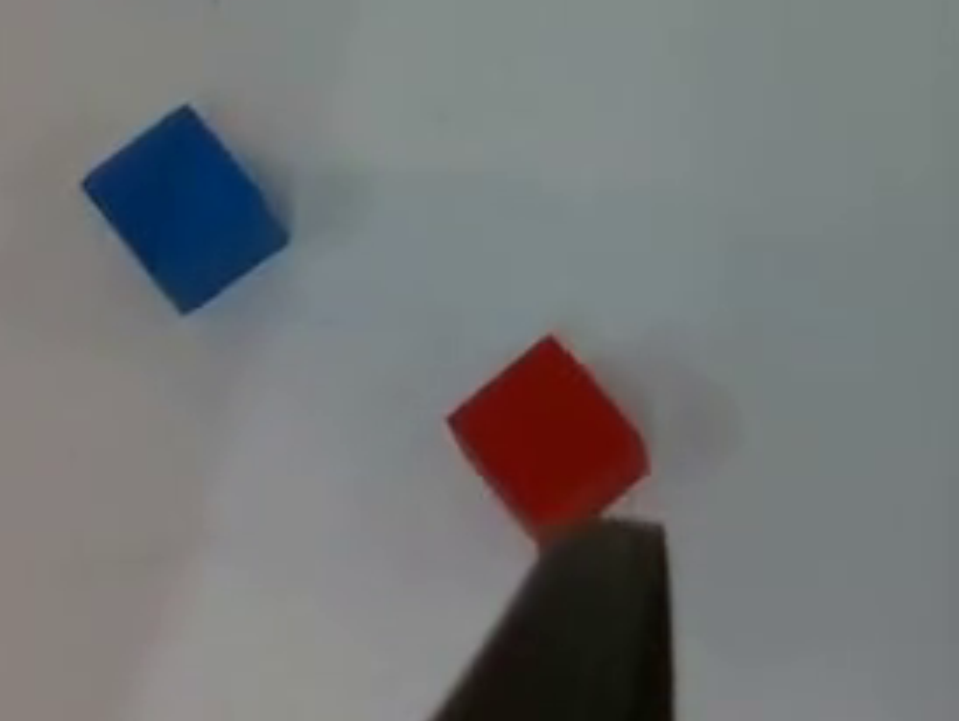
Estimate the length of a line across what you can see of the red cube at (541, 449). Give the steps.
True size ≈ 3.0 cm
Edge pixels: (493, 488), (611, 394)
Size in the image = √((611 − 493)² + (488 − 394)²) = 151 px
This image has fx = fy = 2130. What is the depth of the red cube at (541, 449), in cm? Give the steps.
Distance from the camera = focal length × true size / size in the image = 2130 × 3.0 / 151 = 42.3 cm
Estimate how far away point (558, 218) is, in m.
0.487
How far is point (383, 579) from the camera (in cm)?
45.3
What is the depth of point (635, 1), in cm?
51.1
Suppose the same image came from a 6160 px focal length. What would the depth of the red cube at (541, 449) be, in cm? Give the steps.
Distance from the camera = focal length × true size / size in the image = 6160 × 3.0 / 151 = 122.4 cm
